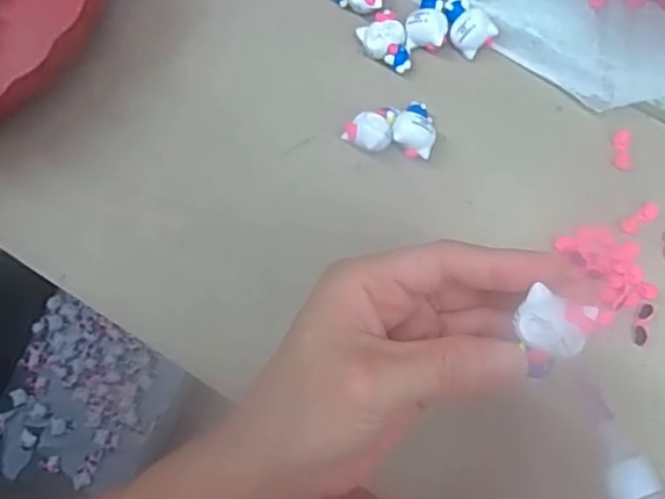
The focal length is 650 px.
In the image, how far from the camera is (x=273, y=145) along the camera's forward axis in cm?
40.1

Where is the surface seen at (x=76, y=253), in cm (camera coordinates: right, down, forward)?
(-14.3, 0.3, 40.5)

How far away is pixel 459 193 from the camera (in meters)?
0.375

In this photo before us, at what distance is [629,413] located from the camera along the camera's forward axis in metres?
0.331

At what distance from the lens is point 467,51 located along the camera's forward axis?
384mm

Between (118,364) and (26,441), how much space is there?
0.186 m

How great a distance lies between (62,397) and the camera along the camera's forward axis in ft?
3.708

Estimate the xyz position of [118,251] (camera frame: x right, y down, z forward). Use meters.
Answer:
(-0.120, 0.002, 0.406)

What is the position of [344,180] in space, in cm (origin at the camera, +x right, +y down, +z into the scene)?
(1.0, -4.1, 39.0)

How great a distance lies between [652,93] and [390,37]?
157mm

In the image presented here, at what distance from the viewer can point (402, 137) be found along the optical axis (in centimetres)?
37.0

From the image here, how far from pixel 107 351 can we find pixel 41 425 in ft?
0.524

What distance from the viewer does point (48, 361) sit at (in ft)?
3.735

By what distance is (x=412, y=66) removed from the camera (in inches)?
15.42

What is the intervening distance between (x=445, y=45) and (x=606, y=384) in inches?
8.69

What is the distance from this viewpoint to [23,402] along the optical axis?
1.133 m
